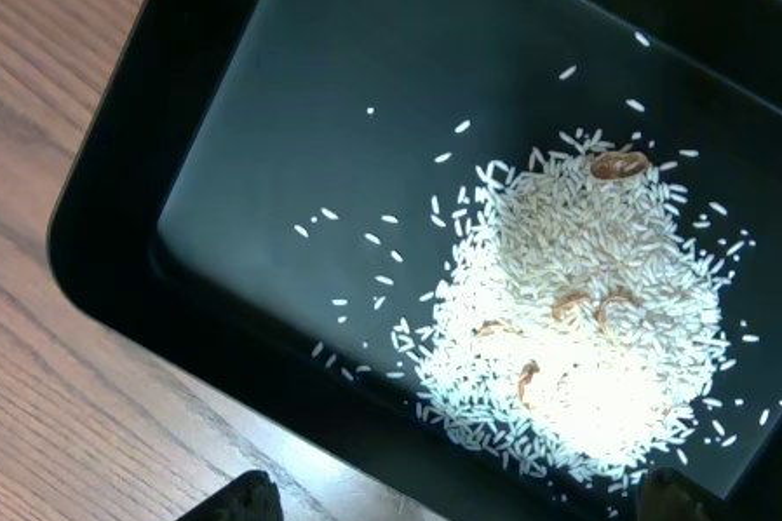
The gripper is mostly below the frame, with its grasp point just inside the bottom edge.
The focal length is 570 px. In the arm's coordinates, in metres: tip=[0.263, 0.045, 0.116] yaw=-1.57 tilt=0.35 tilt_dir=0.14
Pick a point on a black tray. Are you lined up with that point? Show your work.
Black tray: pixel (443, 54)
Spot straight below the gripper: (467, 351)
Error right in the picture ~ -0.010 m
Error up in the picture ~ 0.109 m
Picture right, in the arm's axes = (cos(yaw), sin(yaw)) = (cos(-1.57), sin(-1.57)) = (0.001, -1.000)
Picture up, in the arm's axes = (-sin(yaw), cos(yaw)) = (1.000, 0.001)
Move = error right * picture right + error up * picture up = -0.010 * (0.001, -1.000) + 0.109 * (1.000, 0.001) = (0.109, 0.010) m
Goal = tip + move = (0.263, 0.045) + (0.109, 0.010) = (0.372, 0.055) m
Distance to move = sqrt(0.109**2 + 0.010**2) = 0.109 m
Lined up (within 0.02 m)? 0.109 >= 0.02, so no
